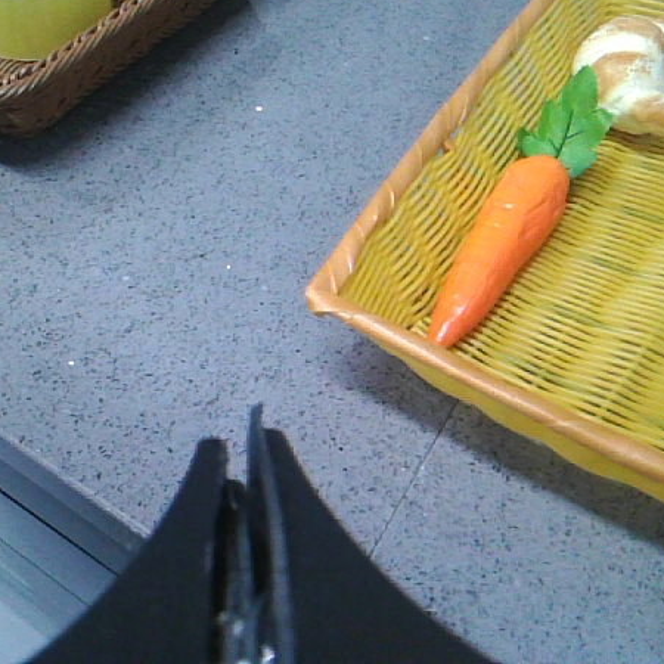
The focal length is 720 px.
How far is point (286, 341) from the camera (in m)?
0.383
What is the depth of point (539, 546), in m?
0.309
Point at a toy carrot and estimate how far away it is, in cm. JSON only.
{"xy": [503, 241], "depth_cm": 37.3}
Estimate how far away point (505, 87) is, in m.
0.437
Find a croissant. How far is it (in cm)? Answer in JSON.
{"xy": [636, 73], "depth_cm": 42.9}
